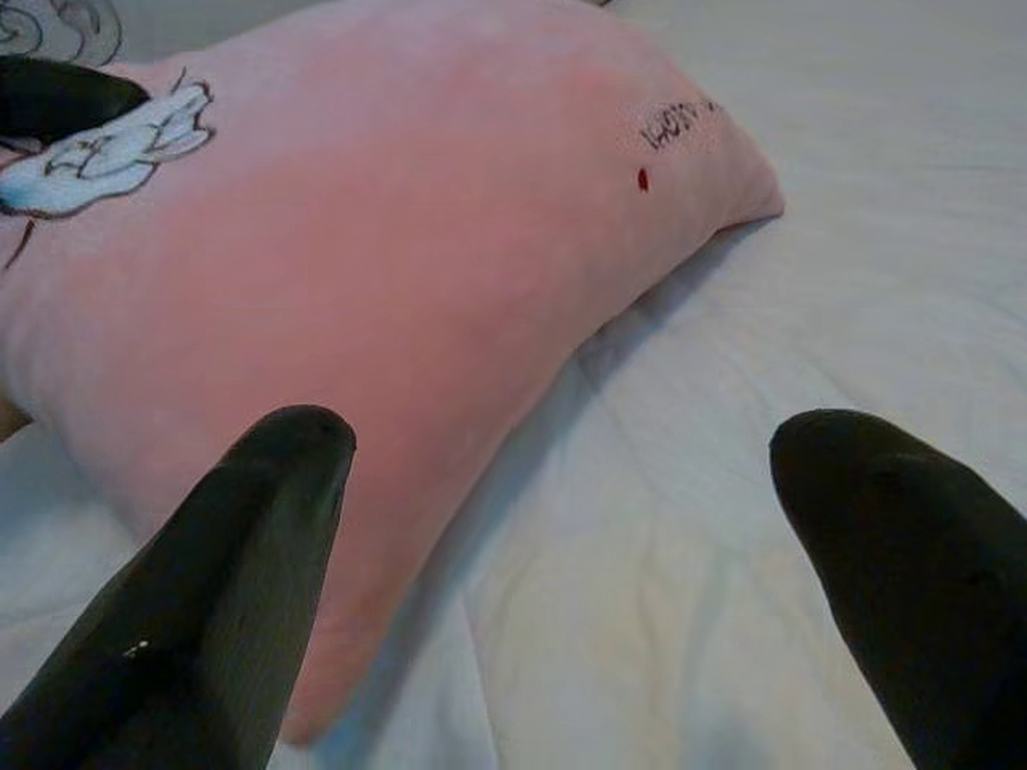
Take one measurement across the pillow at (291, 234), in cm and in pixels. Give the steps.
True span ≈ 20.2 cm
Opposite edges: (143, 104), (511, 427)
Span in the image = sqrt((511 - 143)^2 + (427 - 104)^2) = 490 px
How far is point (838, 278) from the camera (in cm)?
35.1
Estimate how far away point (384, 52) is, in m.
0.300
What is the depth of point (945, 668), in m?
0.067
